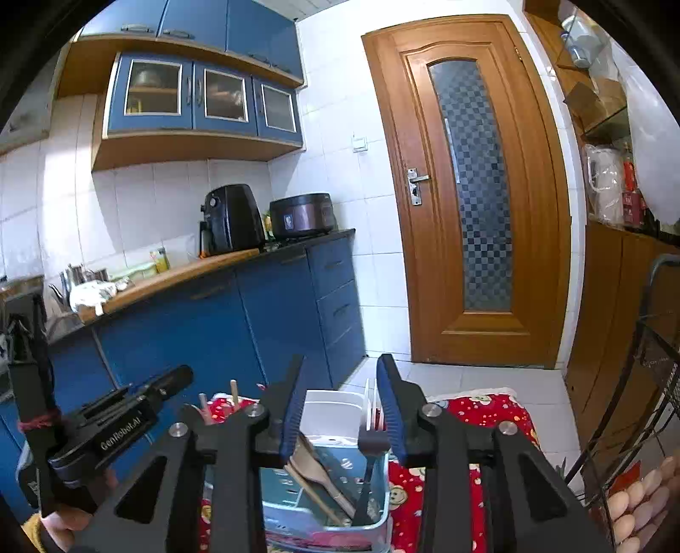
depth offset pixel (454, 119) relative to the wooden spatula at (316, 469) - 0.75 meters
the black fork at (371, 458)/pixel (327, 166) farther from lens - pixel (327, 166)
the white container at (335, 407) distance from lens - 0.34 meters
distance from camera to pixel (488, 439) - 0.06 meters
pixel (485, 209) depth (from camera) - 1.02 meters
